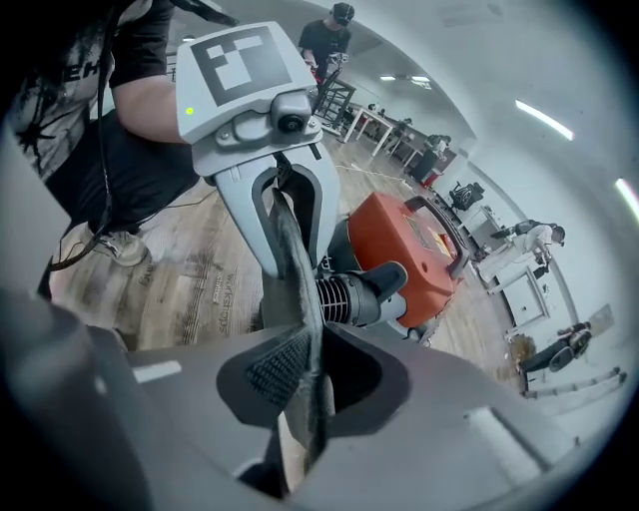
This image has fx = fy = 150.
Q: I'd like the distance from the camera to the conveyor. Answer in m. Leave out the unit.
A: Conveyor not found.
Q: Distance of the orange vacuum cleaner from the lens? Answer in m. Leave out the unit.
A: 0.16
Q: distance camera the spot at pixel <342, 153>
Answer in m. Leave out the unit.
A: 1.86
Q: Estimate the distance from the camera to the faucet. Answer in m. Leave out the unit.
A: Not found.
